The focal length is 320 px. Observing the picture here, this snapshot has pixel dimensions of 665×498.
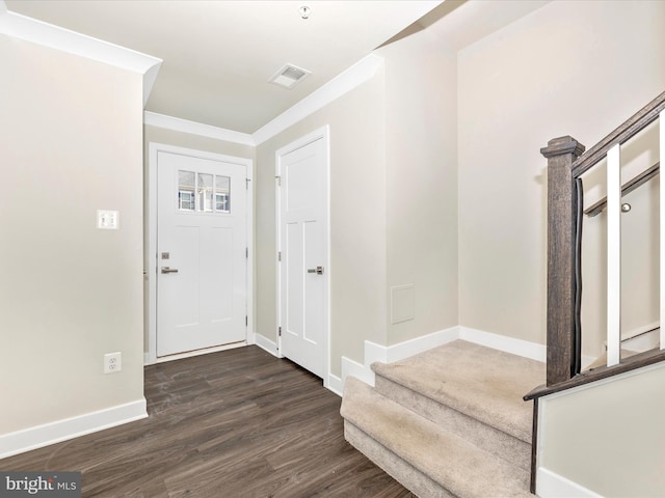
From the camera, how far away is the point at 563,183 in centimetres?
126

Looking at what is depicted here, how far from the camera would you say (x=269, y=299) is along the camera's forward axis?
349 cm

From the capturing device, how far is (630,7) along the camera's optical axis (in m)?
1.80

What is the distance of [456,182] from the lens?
264 cm

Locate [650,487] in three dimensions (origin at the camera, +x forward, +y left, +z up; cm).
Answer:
(103, -102, -76)

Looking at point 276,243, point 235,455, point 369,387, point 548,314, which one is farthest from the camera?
point 276,243

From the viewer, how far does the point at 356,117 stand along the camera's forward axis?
2348 mm

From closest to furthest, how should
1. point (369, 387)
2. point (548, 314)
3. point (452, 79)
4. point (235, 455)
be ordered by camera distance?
point (548, 314), point (235, 455), point (369, 387), point (452, 79)

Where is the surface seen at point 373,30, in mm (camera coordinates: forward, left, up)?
(1929, -246, 1311)

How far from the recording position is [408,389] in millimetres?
1930

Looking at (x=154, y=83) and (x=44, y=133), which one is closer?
(x=44, y=133)

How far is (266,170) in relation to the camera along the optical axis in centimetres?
354

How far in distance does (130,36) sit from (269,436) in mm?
2601

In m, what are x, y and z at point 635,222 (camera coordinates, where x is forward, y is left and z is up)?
(1.78, -1.68, 0.15)

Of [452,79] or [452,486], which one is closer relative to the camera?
[452,486]

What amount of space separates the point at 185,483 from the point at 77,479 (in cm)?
55

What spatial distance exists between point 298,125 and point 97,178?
166cm

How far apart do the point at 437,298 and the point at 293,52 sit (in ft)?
6.68

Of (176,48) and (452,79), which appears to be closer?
(176,48)

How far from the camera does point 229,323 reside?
3605mm

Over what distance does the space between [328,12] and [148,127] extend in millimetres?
2235

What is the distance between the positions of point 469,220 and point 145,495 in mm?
2646

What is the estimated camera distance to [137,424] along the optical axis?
6.93 ft
